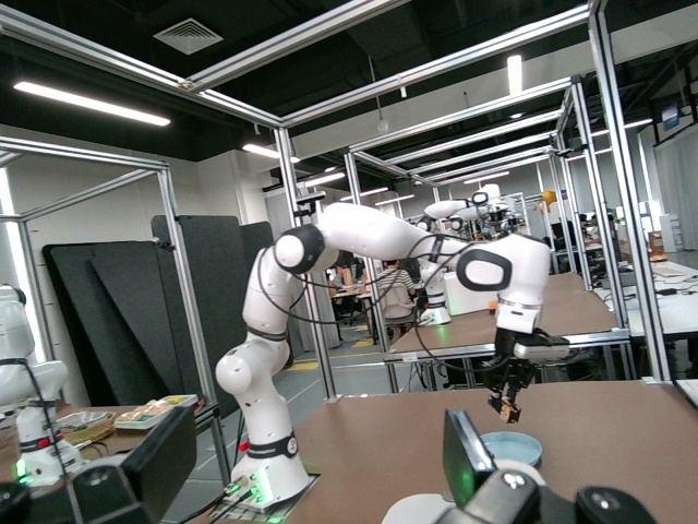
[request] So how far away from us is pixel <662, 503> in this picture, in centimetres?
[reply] 77.8 cm
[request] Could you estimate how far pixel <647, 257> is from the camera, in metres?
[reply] 1.270 m
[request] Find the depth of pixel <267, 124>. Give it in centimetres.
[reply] 166.6 cm
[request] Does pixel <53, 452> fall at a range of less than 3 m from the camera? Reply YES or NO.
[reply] YES
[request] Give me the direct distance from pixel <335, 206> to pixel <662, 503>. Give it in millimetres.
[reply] 826 mm
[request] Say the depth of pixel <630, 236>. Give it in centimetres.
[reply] 128.4 cm
